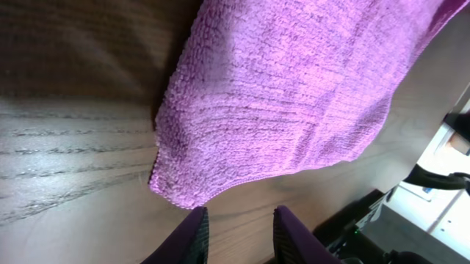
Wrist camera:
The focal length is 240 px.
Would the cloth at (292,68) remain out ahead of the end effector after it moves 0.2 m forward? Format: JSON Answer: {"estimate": false}
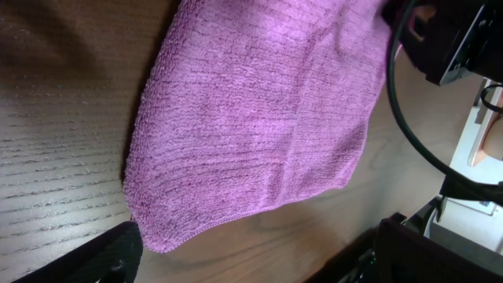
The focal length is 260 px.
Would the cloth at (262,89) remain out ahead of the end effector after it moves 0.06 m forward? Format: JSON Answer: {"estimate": true}
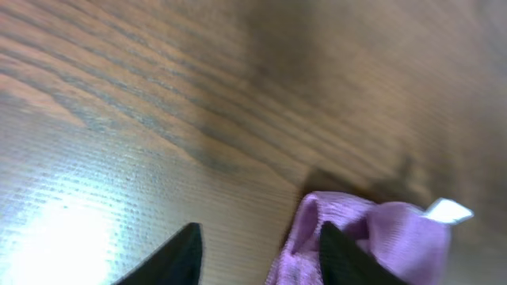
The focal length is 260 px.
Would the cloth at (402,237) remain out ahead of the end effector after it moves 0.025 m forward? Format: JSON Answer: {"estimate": true}
